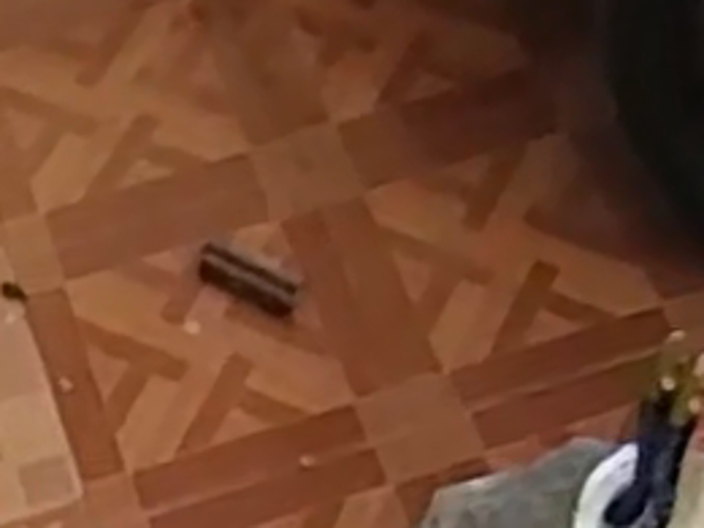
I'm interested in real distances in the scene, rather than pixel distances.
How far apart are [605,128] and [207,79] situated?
39.4 centimetres

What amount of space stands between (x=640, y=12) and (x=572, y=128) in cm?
12.5

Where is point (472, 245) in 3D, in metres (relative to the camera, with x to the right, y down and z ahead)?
(0.111, -0.017, 1.621)

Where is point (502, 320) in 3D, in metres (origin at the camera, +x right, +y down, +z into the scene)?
(0.134, 0.051, 1.575)

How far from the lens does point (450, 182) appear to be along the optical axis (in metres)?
1.657

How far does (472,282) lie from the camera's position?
160.7 centimetres

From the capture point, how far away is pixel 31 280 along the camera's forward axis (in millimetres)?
1604

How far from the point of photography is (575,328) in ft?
5.120

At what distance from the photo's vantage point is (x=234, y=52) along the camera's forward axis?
175.5 centimetres

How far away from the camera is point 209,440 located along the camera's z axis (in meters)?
1.528

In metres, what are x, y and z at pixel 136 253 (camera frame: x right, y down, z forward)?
(-0.203, -0.010, 1.630)

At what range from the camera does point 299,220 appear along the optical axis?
64.58 inches

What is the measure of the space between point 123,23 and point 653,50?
54.2 centimetres

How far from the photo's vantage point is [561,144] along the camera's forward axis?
5.508 ft

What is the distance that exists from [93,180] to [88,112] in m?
0.081

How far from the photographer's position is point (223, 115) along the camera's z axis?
1.708 metres
